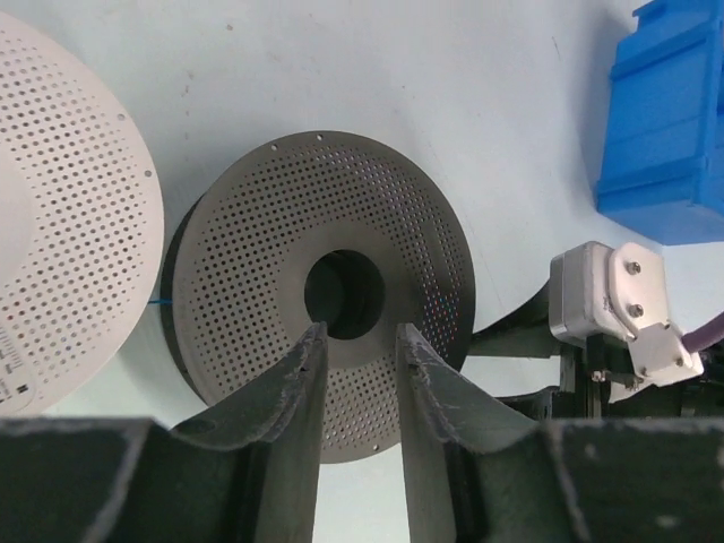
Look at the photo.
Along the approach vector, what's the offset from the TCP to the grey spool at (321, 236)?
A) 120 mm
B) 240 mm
A) 120 mm

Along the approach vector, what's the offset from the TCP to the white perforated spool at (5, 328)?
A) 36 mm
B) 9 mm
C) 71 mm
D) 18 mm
A) 36 mm

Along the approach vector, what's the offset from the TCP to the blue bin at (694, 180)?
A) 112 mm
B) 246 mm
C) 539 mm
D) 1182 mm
B) 246 mm

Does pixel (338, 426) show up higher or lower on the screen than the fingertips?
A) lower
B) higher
A) lower

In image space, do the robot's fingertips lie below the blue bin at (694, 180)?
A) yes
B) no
A) yes

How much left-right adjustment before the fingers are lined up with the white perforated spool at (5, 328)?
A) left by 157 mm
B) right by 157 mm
A) left by 157 mm

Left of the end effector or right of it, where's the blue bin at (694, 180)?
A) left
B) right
B) right

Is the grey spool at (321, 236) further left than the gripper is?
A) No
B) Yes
B) Yes

